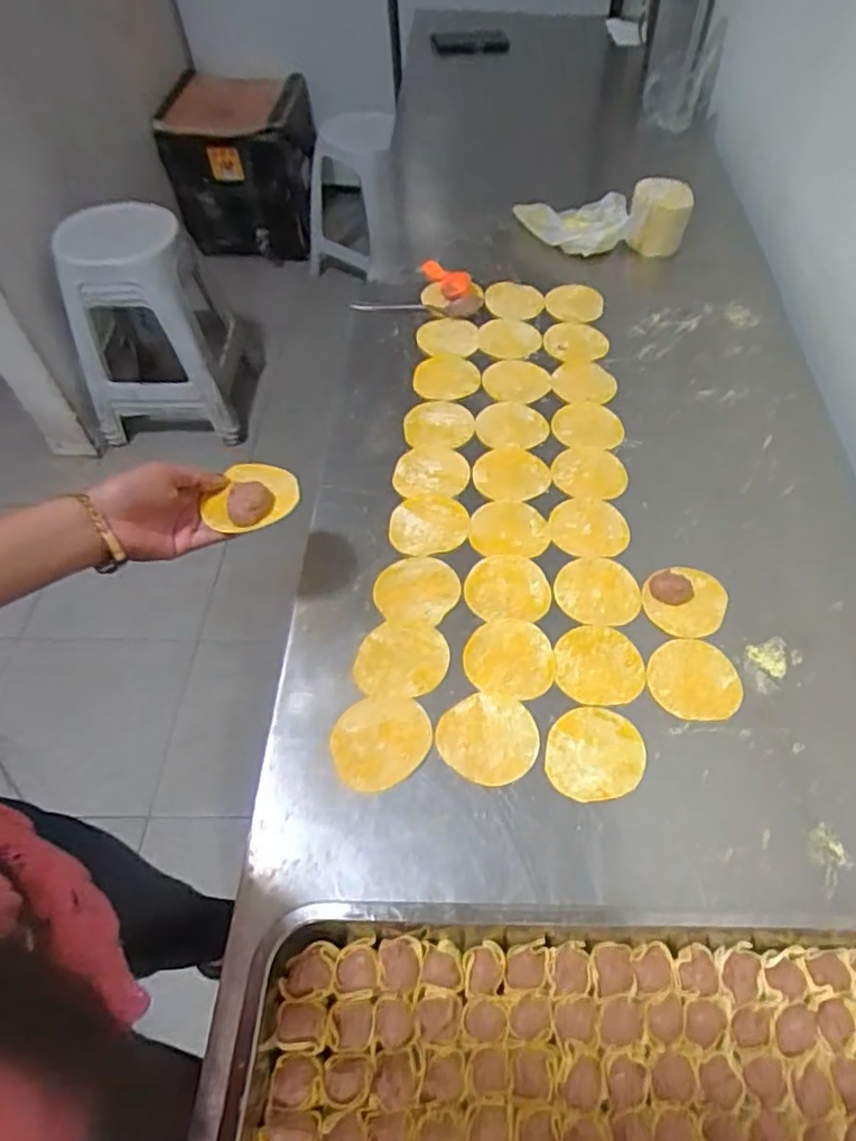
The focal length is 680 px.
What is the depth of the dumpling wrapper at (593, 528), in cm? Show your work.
Edge pixels: (548, 528), (629, 528)
Real size ~ 8.6 cm
Size in the image = 629 - 548 = 81 px
Distance from the camera = focal length * real size / size in the image = 680 * 8.6 / 81 = 72.2 cm
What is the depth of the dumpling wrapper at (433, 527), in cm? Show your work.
Edge pixels: (388, 527), (469, 527)
Real size ~ 8.6 cm
Size in the image = 469 - 388 = 81 px
Distance from the camera = focal length * real size / size in the image = 680 * 8.6 / 81 = 72.2 cm
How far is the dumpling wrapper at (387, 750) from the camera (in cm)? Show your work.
Edge pixels: (329, 745), (432, 745)
Real size ~ 8.7 cm
Size in the image = 432 - 329 = 103 px
Distance from the camera = focal length * real size / size in the image = 680 * 8.7 / 103 = 57.4 cm
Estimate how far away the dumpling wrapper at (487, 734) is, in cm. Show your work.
Edge pixels: (434, 740), (540, 740)
Real size ~ 9.0 cm
Size in the image = 540 - 434 = 106 px
Distance from the camera = focal length * real size / size in the image = 680 * 9.0 / 106 = 57.7 cm
